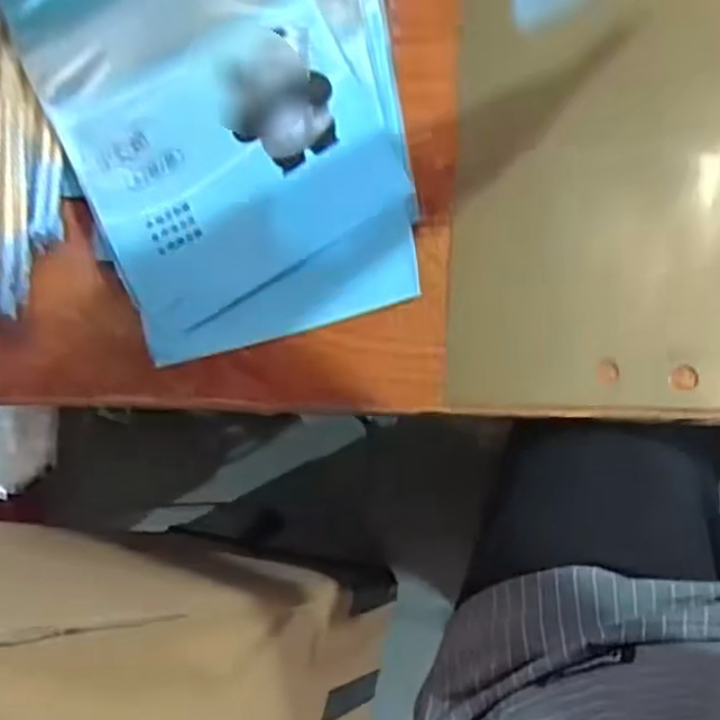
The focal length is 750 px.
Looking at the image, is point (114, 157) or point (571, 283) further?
point (571, 283)

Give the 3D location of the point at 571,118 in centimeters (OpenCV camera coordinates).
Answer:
(17.2, -18.5, 62.2)

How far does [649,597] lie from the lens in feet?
1.396

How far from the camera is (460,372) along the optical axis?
2.178 ft

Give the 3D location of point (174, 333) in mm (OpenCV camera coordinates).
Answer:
(-120, -11, 544)

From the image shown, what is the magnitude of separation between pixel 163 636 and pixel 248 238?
26.9cm

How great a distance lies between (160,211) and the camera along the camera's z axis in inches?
22.02

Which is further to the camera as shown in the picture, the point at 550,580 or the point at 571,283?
the point at 571,283

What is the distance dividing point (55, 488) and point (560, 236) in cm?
79.2

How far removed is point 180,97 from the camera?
572mm

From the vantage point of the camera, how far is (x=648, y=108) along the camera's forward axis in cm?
60.6

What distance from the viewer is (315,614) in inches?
28.32

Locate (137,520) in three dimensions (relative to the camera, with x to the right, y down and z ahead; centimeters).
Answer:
(-30.7, 23.7, 110.1)

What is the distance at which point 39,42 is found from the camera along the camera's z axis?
60.1 centimetres

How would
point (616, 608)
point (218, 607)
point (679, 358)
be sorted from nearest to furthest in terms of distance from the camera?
point (616, 608), point (218, 607), point (679, 358)

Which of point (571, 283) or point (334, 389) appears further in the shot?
point (571, 283)

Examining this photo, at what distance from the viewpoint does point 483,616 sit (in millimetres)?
471

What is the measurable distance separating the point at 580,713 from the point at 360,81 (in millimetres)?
415

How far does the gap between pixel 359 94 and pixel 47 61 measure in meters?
0.224

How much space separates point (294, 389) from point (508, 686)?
241 mm

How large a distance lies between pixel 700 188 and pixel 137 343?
1.479 ft

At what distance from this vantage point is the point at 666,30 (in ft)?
1.927

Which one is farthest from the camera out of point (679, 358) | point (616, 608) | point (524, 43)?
point (679, 358)
